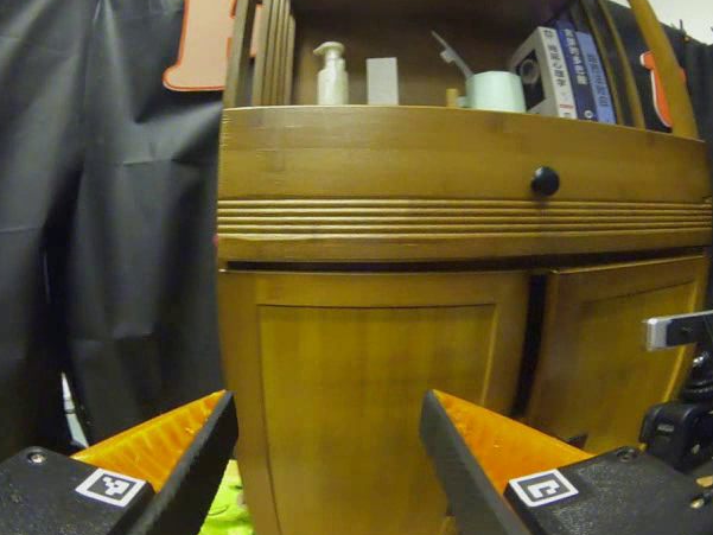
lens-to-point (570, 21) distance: 47.7 centimetres
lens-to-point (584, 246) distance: 28.4 centimetres
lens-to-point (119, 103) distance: 56.1 centimetres
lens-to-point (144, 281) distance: 59.9 centimetres
